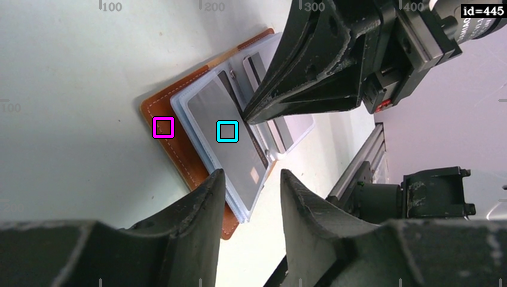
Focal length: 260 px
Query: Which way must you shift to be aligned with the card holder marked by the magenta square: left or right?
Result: Should be left.
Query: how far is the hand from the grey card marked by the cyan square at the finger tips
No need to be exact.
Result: roughly 37 millimeters
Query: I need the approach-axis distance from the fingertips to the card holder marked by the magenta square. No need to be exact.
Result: About 15 millimeters.
